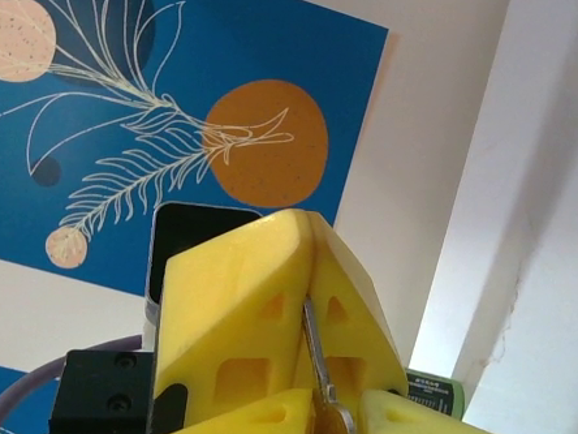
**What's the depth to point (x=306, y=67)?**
about 66.7 cm

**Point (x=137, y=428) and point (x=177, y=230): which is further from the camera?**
point (x=177, y=230)

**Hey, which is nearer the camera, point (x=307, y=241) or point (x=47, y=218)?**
point (x=307, y=241)

